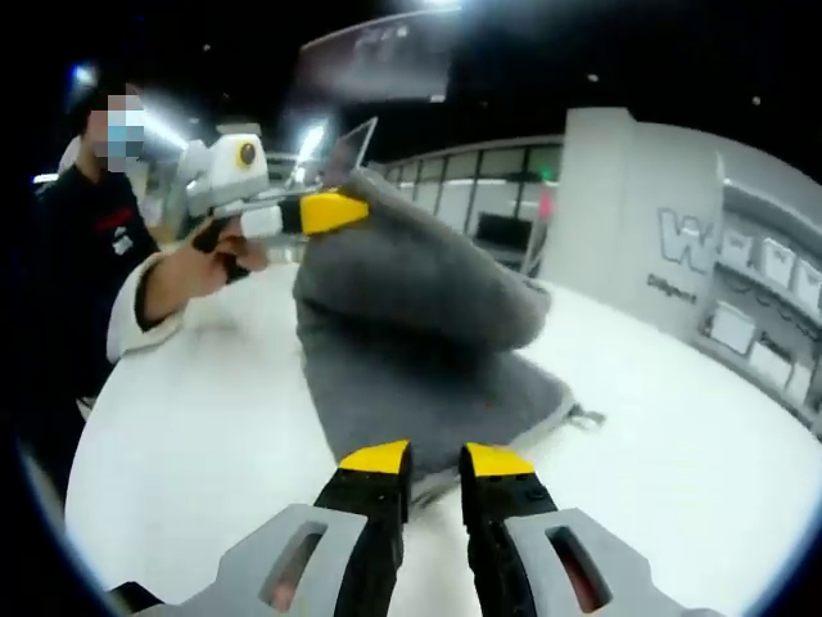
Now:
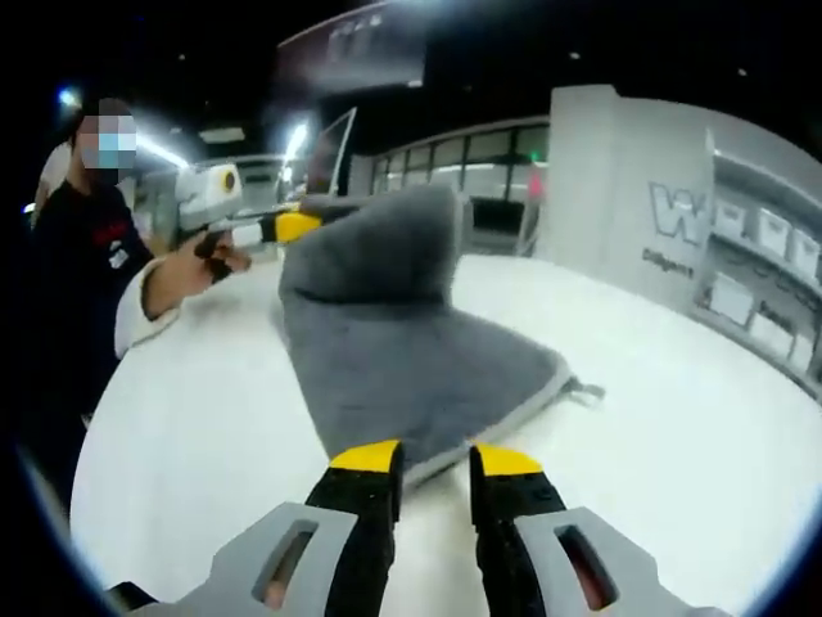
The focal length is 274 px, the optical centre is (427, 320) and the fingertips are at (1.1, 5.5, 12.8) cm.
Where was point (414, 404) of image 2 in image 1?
[423, 419]
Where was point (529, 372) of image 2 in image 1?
[536, 396]
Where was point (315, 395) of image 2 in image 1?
[327, 404]
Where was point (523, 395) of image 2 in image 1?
[529, 420]
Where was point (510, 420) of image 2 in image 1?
[515, 444]
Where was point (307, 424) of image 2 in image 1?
[317, 433]
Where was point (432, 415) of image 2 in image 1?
[441, 431]
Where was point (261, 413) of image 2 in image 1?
[271, 424]
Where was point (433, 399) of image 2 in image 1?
[442, 416]
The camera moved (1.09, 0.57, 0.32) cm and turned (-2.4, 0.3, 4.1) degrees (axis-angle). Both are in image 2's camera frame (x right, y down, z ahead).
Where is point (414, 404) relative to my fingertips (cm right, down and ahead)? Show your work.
Match in image 1: (423, 419)
Lens distortion: too large to triangulate
Estimated depth ≈ 15.8 cm
Right of the camera ≈ -0.8 cm
Down from the camera ≈ 5.0 cm
From the fingertips = (right, down, depth) - fingertips = (-0.8, 5.0, 15.8) - (1.1, 5.5, 12.8) = (-1.9, -0.5, 3.0) cm
Between the fingers? no
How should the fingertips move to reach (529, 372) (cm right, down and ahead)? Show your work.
Match in image 1: (536, 396)
Lens distortion: too large to triangulate
Estimated depth ≈ 19.2 cm
Right of the camera ≈ 7.7 cm
Down from the camera ≈ 3.9 cm
From the fingertips = (right, down, depth) - fingertips = (7.7, 3.9, 19.2) - (1.1, 5.5, 12.8) = (6.6, -1.6, 6.4) cm
Between the fingers? no
